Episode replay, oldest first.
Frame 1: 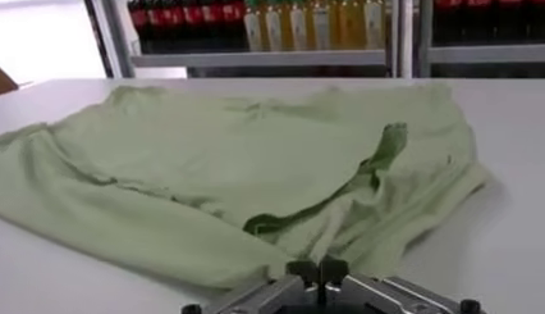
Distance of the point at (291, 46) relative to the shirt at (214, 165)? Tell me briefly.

Best guess: 3 ft.

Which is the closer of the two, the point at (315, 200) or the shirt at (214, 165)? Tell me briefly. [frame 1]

It looks like the point at (315, 200) is nearer.

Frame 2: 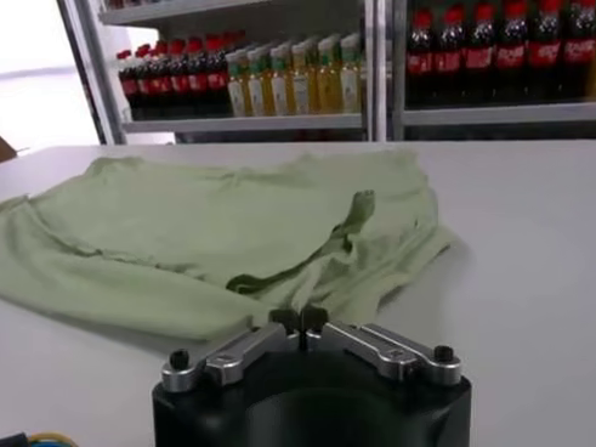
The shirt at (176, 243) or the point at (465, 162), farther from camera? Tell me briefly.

The more distant is the point at (465, 162).

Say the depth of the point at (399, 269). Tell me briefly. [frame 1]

1 ft or so.

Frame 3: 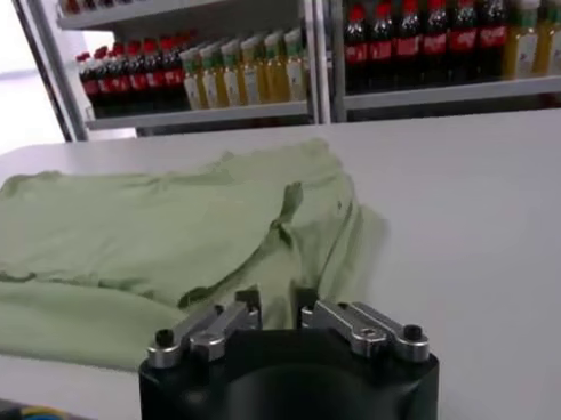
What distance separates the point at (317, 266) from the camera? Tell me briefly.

1 ft.

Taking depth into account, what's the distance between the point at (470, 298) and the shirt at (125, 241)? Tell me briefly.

Best guess: 1 ft.

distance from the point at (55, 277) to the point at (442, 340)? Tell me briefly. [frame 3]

Approximately 1 ft.

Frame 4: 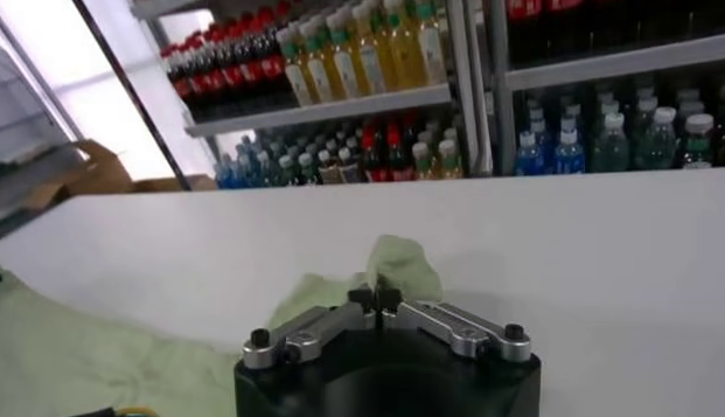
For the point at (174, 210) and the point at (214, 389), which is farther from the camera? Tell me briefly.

The point at (174, 210) is deeper.

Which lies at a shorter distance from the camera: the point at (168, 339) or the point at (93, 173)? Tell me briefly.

The point at (168, 339) is closer to the camera.

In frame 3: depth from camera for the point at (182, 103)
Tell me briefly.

Estimated at 4 ft.

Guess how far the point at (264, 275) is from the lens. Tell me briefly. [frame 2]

1 ft or so.

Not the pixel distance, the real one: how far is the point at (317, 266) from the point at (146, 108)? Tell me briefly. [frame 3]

It comes to 4 ft.

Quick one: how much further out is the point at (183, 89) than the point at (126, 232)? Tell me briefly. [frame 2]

Just about 3 ft.

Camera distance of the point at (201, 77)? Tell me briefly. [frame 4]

The camera is 4 ft from the point at (201, 77).

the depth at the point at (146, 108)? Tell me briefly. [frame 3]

Around 4 ft.

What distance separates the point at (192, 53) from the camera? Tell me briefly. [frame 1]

About 5 ft.

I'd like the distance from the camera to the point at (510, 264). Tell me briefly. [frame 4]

1 ft, roughly.

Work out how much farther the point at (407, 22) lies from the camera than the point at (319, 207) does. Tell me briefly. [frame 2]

Looks like 2 ft.

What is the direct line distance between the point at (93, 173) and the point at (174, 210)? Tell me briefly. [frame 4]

roughly 8 ft

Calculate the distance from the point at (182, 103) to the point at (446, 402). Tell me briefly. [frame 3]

I get 4 ft.

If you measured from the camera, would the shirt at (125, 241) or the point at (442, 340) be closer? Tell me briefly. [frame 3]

The point at (442, 340), I think.

